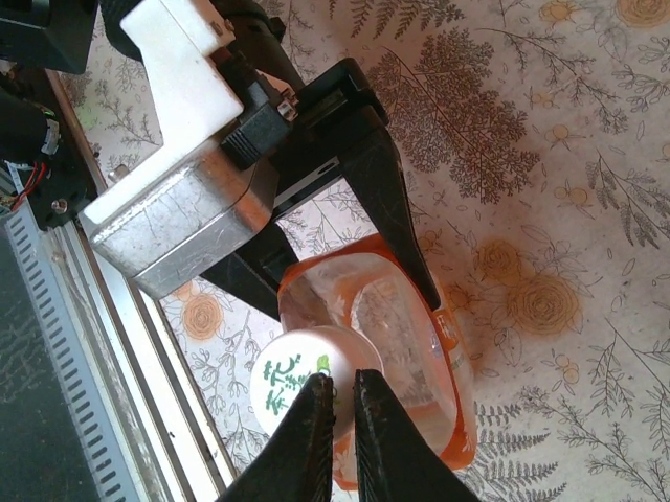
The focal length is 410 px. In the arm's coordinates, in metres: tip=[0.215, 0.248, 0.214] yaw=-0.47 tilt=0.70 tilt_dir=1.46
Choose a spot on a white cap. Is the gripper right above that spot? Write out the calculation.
White cap: at (293, 379)
Where the gripper would land: (345, 391)
Offset right in the picture ≈ -0.013 m
Offset up in the picture ≈ 0.003 m
Picture right, in the arm's axes = (cos(yaw), sin(yaw)) = (cos(-0.47), sin(-0.47)) = (0.892, -0.453)
Picture up, in the arm's axes = (-sin(yaw), cos(yaw)) = (0.453, 0.892)
Move = offset right × picture right + offset up × picture up = -0.013 × (0.892, -0.453) + 0.003 × (0.453, 0.892) = (-0.010, 0.009) m
Goal = tip + move = (0.215, 0.248) + (-0.010, 0.009) = (0.205, 0.257) m
Length of the move = √((-0.010)² + 0.009²) = 0.013 m
Lined up (within 0.02 m)? 0.013 < 0.02, so yes
